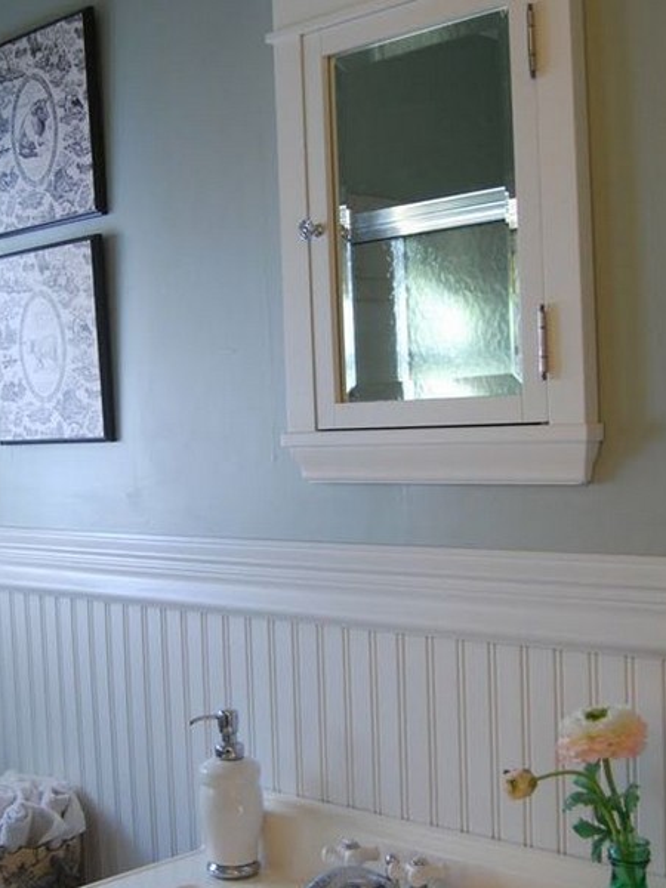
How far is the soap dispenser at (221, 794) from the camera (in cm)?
167.6
